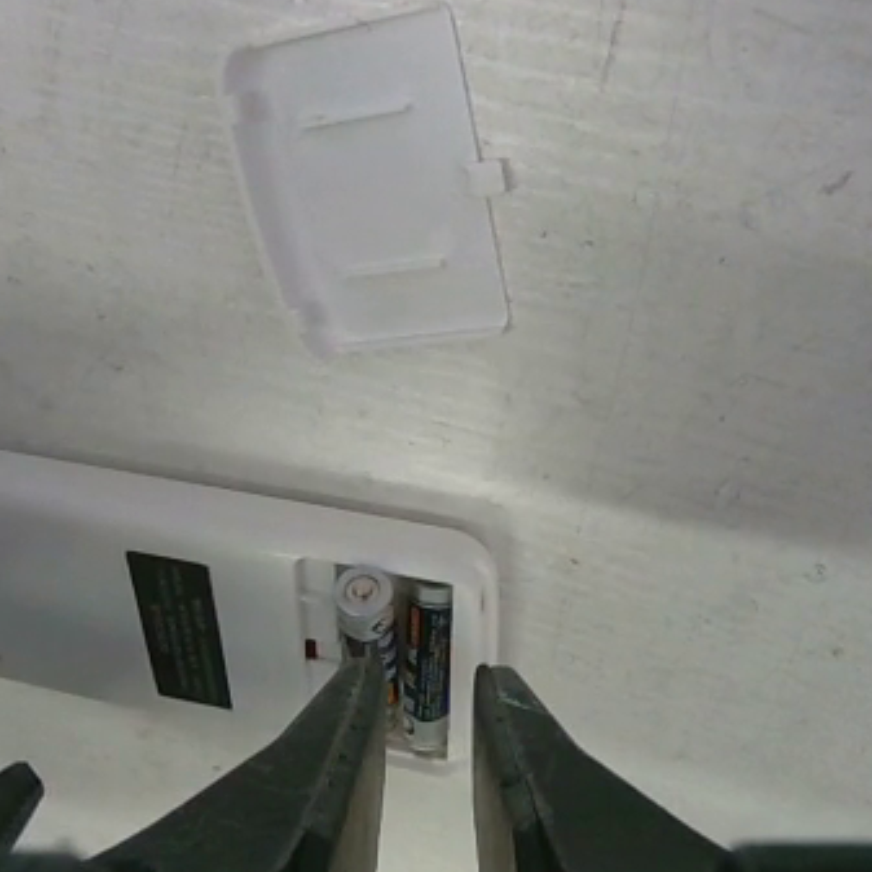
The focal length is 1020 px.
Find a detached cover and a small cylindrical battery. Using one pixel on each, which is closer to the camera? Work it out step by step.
Detached cover: at (366, 182), depth ~ 15.6 cm
Small cylindrical battery: at (430, 599), depth ~ 18.4 cm
Comparison: 15.6 < 18.4
Closer: detached cover
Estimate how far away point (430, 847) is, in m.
0.24
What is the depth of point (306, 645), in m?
0.20
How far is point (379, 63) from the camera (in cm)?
14.6
